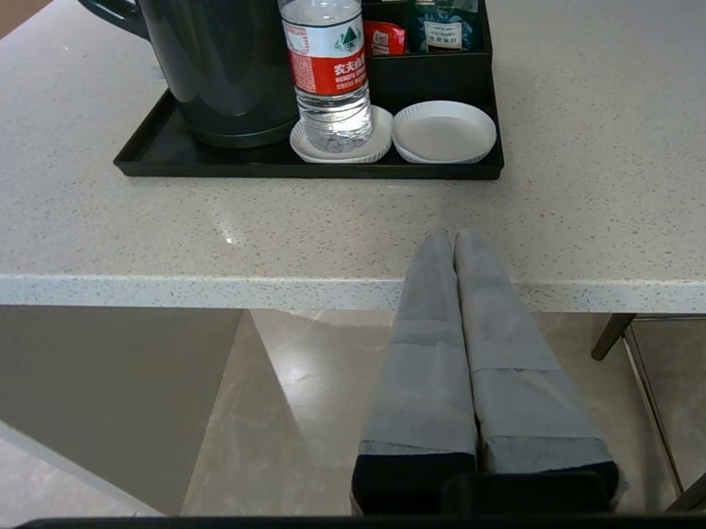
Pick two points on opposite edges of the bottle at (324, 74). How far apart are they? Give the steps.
Real size ≈ 6.0 cm
Endpoints: (294, 77), (366, 71)
Size in pixels = √((366 - 294)² + (77 - 71)²) = 72 px
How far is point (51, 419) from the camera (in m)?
0.691
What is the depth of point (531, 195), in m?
0.415
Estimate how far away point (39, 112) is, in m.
0.520
